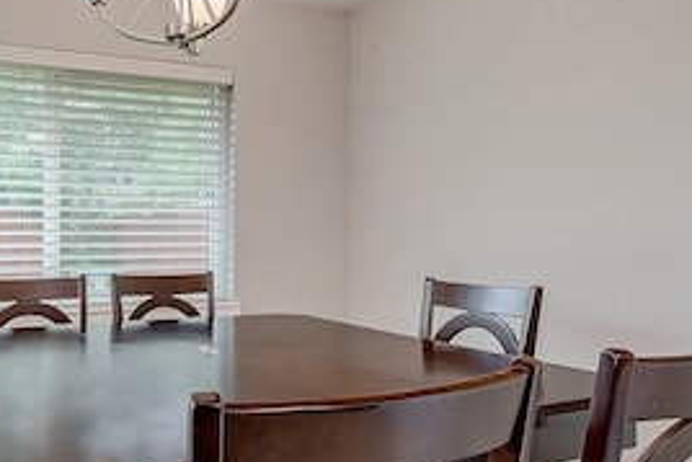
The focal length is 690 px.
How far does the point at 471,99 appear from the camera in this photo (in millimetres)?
3097

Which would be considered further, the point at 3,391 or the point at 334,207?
the point at 334,207

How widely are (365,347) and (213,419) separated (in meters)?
1.31

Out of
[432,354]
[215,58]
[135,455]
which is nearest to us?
[135,455]

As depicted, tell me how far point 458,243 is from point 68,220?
168 cm

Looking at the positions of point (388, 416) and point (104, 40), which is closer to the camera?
point (388, 416)

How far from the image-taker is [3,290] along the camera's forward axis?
6.85ft

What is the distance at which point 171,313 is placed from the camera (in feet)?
10.3

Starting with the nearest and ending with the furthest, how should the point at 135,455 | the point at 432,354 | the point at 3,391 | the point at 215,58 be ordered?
the point at 135,455, the point at 3,391, the point at 432,354, the point at 215,58

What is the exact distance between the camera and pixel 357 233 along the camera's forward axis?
366 centimetres

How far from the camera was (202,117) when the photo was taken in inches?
130

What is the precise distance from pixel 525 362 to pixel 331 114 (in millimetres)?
2874

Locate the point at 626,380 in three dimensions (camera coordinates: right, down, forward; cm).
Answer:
(34, 19, 99)

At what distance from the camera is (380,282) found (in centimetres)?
352

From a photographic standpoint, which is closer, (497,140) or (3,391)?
(3,391)

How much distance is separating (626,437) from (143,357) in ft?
3.50

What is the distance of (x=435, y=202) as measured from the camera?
3.25m

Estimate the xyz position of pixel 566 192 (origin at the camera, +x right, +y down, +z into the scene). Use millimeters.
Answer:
(740, -134, 2741)

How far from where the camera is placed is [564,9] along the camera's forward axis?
2.75 m

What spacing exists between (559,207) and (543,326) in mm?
438

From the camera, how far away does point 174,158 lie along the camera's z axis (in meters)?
3.21

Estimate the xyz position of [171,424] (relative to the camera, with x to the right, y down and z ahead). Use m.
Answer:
(-0.29, 0.32, 1.12)

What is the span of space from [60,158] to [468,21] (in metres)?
1.83
